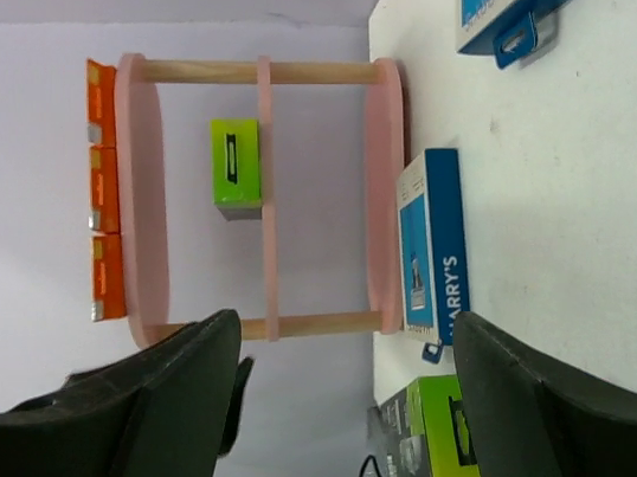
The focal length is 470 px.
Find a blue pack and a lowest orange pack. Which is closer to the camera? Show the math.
Blue pack: pixel (503, 5), depth ≈ 28.8 cm
Lowest orange pack: pixel (108, 307), depth ≈ 53.1 cm
Comparison: 28.8 < 53.1
Closer: blue pack
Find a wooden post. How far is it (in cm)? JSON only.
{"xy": [158, 71], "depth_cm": 61.5}
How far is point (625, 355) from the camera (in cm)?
24.1
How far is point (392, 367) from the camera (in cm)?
74.9
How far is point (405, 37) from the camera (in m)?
0.62
